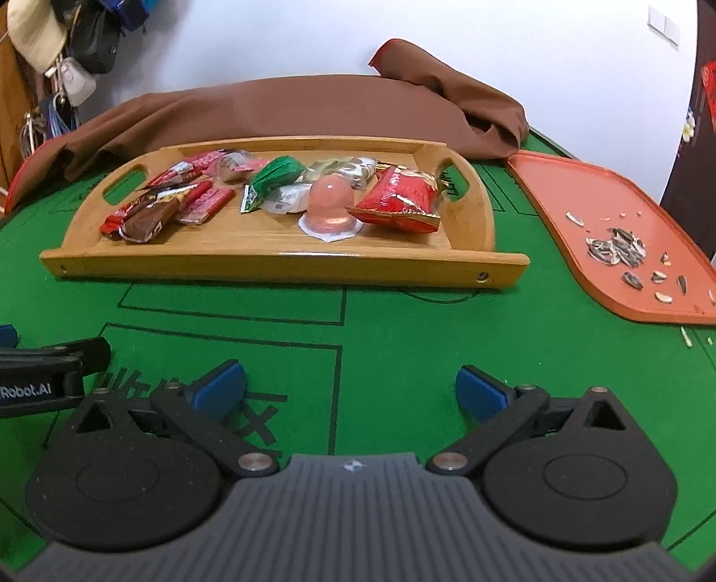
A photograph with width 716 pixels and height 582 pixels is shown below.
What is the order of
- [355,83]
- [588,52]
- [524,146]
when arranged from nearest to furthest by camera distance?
1. [355,83]
2. [524,146]
3. [588,52]

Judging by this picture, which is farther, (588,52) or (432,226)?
(588,52)

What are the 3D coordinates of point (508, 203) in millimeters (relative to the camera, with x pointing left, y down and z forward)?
(-164, -87, 321)

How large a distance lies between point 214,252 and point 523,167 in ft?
1.348

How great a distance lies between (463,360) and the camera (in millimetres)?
169

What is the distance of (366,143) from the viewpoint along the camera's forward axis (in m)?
0.381

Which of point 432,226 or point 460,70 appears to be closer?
point 432,226

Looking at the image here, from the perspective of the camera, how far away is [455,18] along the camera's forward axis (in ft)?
2.137

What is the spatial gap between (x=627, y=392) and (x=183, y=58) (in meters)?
1.173

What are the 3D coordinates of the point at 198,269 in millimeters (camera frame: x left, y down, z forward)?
(99, -10, 198)

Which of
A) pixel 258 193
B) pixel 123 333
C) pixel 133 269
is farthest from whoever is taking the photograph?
pixel 258 193

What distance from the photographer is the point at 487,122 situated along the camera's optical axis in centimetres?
45.4

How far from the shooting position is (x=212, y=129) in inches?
15.27

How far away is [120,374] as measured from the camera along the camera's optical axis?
149mm

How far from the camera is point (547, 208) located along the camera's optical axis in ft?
1.020

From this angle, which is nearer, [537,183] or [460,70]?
[537,183]

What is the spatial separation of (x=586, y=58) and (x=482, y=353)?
1.069 m

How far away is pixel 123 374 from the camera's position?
14.9 cm

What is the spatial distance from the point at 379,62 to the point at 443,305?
24.96 inches

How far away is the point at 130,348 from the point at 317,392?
11.7cm

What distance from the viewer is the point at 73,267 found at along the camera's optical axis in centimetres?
19.6

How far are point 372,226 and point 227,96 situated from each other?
328mm

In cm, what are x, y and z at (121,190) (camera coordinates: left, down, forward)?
(26.6, -10.8, 30.2)
